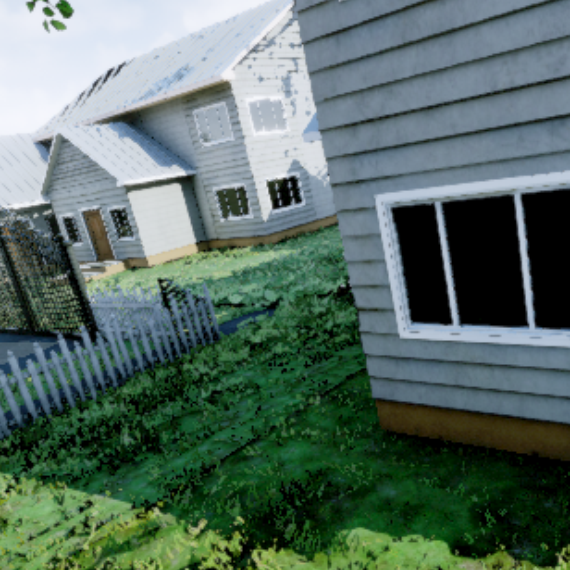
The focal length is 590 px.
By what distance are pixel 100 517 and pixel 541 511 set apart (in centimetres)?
424

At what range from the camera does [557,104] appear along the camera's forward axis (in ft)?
13.4

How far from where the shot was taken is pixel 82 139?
1012 inches

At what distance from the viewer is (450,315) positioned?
5278 millimetres

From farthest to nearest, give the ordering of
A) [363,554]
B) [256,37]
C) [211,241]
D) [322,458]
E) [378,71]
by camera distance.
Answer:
[211,241] → [256,37] → [322,458] → [378,71] → [363,554]

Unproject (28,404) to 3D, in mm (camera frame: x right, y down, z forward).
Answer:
(-3711, 1835, 9563)

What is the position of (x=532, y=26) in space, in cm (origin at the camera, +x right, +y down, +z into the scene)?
(175, -181, 407)

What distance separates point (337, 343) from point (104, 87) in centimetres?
2725

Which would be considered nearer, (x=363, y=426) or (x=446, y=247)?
(x=446, y=247)

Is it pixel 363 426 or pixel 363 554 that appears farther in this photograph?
pixel 363 426

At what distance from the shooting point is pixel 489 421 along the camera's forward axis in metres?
5.25

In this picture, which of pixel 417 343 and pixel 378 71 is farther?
pixel 417 343

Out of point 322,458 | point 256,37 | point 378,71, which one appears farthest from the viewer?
point 256,37

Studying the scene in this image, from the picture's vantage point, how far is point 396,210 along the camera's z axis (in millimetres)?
5384

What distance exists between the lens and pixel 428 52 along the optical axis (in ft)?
15.4

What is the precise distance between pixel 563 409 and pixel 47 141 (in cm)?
3317

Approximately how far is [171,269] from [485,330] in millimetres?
19306

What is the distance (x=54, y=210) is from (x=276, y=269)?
14546 mm

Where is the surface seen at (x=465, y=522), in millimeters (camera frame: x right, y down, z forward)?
(1453, 1918, 4448)

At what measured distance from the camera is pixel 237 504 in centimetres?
557

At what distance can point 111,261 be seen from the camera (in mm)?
26674

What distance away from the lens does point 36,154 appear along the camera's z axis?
107ft

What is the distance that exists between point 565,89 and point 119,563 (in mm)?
5166
